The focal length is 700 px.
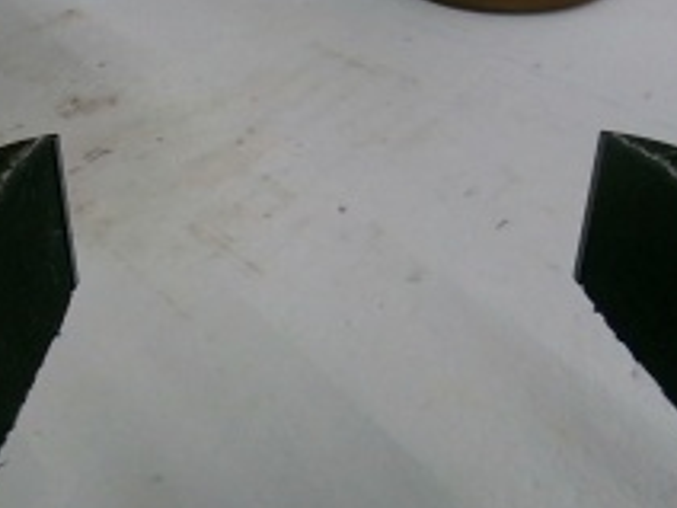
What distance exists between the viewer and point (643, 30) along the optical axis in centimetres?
27.4

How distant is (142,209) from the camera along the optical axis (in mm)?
200

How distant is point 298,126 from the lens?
0.752ft

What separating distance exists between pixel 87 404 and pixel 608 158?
0.12m

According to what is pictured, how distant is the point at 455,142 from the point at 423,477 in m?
0.11

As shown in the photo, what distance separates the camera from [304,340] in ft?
0.55

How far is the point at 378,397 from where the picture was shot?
158mm

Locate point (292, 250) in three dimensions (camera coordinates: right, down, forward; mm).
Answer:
(-13, -1, 190)

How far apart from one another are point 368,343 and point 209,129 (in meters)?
0.10

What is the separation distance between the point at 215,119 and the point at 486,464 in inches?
5.58

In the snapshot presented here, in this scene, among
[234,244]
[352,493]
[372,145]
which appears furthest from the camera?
[372,145]

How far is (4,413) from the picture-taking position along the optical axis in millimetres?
82

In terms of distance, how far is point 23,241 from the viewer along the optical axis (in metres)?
0.09

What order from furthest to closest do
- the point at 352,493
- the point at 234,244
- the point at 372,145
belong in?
the point at 372,145
the point at 234,244
the point at 352,493

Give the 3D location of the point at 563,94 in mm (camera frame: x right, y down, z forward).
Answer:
(76, -55, 243)

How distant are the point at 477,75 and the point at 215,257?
123 mm

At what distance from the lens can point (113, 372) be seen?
0.529 ft

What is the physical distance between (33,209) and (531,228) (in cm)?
14.0

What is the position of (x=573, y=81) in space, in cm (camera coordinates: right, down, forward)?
(8.2, -6.1, 24.9)

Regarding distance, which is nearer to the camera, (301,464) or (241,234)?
(301,464)

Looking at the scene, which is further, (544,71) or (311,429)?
(544,71)

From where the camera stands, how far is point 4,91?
0.803ft

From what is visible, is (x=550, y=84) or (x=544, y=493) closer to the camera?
(x=544, y=493)
